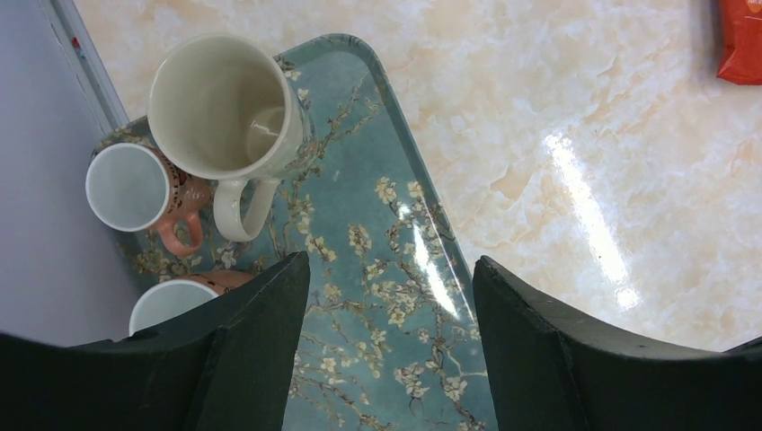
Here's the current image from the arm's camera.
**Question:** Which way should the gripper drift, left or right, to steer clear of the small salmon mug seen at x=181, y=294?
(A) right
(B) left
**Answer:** A

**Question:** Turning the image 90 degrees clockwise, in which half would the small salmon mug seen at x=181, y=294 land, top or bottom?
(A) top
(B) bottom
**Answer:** A

